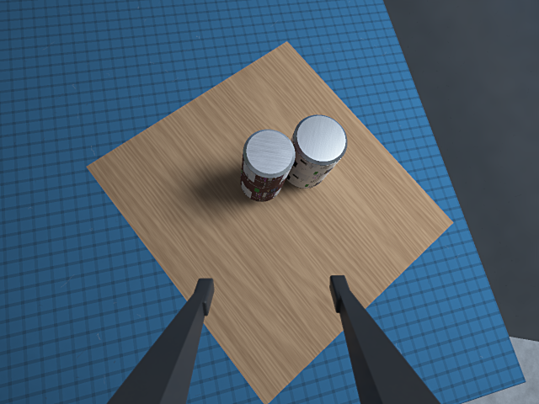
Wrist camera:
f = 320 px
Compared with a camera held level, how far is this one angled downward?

74°

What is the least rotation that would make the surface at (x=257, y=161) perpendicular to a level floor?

90°

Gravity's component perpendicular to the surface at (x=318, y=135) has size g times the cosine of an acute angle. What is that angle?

0°

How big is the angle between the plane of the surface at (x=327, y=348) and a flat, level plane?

1°

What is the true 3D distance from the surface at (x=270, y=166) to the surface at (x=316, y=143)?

3 inches

